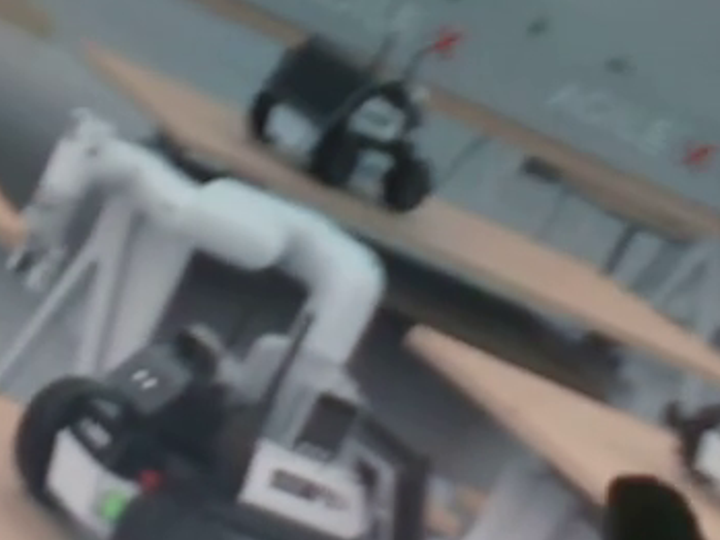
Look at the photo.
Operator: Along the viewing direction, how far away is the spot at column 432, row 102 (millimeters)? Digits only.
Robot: 164
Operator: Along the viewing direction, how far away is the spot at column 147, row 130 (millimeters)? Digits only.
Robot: 179
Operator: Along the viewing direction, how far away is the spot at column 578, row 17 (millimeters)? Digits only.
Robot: 158
